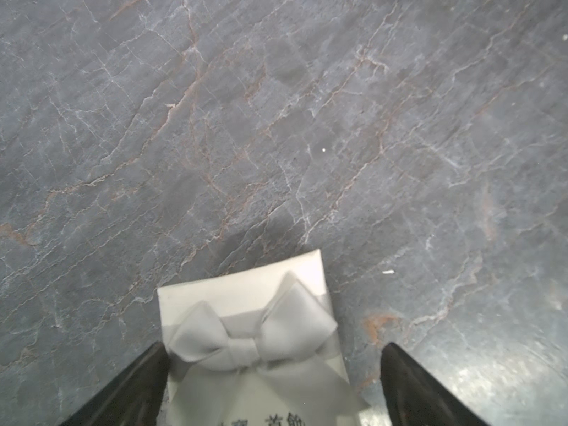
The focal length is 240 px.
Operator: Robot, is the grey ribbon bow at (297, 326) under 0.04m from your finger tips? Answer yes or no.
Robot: yes
